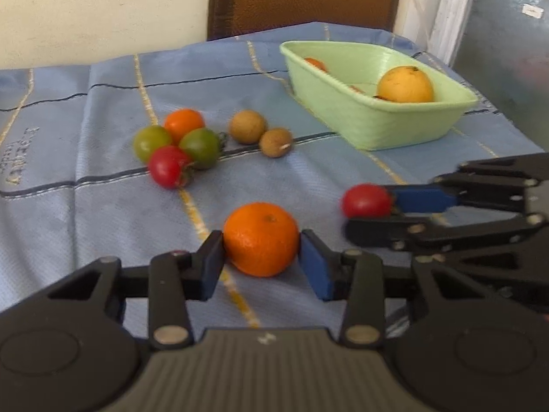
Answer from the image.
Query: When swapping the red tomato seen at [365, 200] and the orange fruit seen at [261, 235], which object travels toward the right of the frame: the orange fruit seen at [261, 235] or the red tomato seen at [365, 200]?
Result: the orange fruit
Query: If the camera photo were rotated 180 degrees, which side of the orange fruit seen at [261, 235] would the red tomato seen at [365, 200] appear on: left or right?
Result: left
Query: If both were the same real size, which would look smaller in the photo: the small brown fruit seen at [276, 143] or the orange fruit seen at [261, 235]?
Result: the small brown fruit
